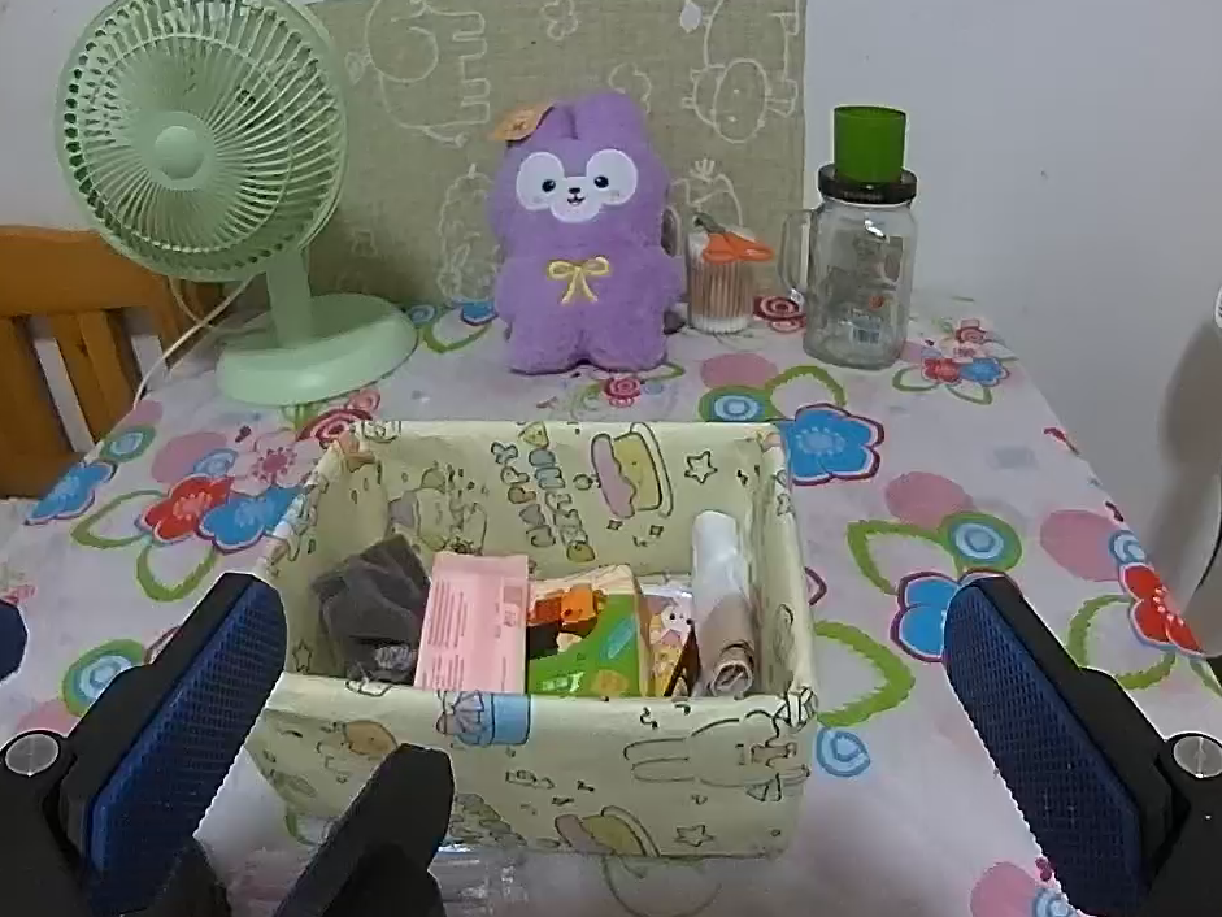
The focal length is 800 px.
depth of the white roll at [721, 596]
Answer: 293 millimeters
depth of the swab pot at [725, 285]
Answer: 621 millimeters
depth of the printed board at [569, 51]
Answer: 626 millimeters
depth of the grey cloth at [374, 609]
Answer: 277 millimeters
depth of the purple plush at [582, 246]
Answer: 571 millimeters
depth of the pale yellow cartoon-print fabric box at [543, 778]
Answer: 224 millimeters
